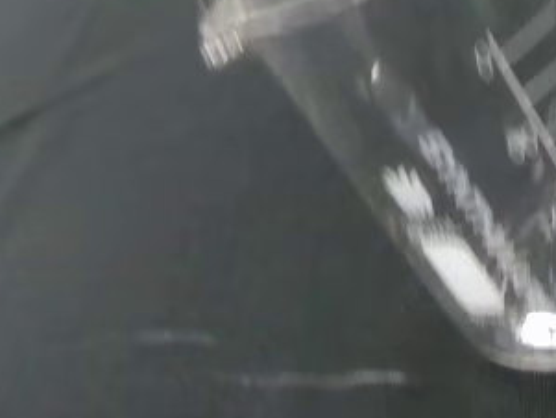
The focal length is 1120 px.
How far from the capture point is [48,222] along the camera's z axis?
467mm

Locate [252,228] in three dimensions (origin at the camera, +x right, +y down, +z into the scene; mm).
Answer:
(-8, 6, 360)

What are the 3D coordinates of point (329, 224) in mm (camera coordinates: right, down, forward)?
(15, 5, 334)

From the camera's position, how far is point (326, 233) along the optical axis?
33.2 centimetres

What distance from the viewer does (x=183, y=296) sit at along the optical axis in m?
0.356

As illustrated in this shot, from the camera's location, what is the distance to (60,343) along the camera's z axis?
0.384m

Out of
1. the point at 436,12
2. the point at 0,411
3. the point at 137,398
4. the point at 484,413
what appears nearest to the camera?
the point at 436,12

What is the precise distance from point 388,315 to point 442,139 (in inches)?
3.66

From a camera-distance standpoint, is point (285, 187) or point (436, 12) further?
point (285, 187)

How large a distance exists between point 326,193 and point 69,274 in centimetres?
11.9

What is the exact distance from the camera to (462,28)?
7.40 inches

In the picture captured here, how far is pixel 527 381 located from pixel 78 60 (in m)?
0.415

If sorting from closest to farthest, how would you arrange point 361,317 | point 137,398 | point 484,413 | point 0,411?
1. point 484,413
2. point 361,317
3. point 137,398
4. point 0,411

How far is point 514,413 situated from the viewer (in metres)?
0.236

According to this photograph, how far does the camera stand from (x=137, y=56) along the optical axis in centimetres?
55.1

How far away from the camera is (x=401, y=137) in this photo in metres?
0.202

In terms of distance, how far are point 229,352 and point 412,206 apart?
11.6cm

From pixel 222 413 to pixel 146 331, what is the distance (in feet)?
0.208

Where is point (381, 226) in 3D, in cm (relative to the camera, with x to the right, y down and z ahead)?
(2.9, 0.5, 31.7)

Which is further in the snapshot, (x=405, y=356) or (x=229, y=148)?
(x=229, y=148)

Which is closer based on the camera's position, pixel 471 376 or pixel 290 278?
pixel 471 376

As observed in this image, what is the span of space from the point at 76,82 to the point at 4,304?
0.578 ft

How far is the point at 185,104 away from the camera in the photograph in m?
0.469
